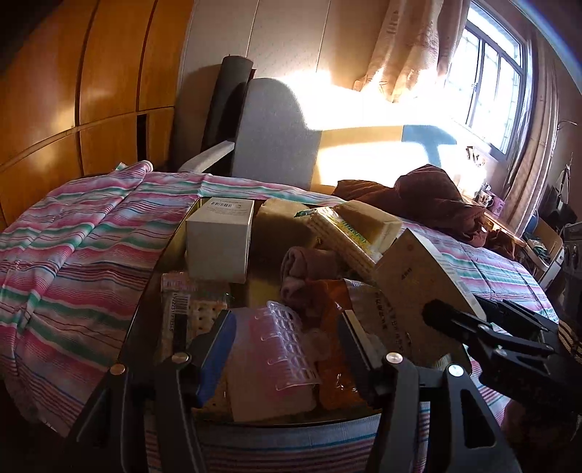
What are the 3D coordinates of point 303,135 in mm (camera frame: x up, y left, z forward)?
(529, -76, 890)

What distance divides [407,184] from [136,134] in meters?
1.163

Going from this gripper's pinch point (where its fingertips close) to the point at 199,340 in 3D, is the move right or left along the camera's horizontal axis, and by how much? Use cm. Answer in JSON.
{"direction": "left", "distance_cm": 3.7}

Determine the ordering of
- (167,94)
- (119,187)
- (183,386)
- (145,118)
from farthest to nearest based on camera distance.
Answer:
1. (167,94)
2. (145,118)
3. (119,187)
4. (183,386)

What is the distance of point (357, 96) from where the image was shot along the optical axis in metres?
0.812

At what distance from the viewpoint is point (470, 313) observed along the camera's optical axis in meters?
0.107

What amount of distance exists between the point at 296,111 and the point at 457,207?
0.772 metres

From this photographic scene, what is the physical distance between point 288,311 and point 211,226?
85 mm

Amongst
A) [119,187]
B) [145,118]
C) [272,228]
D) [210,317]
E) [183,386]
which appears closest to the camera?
[183,386]

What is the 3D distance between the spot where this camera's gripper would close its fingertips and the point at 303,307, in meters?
0.054

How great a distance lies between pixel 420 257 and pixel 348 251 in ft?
0.229

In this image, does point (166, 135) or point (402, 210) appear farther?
point (166, 135)

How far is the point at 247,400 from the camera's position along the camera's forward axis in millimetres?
110

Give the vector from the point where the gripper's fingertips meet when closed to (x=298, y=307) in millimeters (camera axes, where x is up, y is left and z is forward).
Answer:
(-9, -10, 53)

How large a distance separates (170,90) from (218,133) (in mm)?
487

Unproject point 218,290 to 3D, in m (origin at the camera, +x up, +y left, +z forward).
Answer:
(-0.029, 0.054, 0.172)

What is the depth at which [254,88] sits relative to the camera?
82.1 centimetres

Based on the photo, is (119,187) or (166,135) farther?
(166,135)

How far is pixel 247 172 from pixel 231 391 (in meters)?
0.991

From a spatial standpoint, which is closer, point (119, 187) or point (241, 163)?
point (119, 187)

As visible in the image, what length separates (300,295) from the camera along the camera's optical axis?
18.6 centimetres

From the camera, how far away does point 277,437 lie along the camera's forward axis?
123mm

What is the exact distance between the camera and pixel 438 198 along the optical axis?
0.487 metres

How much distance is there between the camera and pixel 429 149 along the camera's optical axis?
2.834 feet

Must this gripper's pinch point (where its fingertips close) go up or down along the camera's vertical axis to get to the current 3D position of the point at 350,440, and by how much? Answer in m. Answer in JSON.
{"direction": "down", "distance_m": 0.112}

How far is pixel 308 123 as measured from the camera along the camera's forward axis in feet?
2.851

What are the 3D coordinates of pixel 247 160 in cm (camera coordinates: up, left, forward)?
(43.2, 17.6, 95.4)
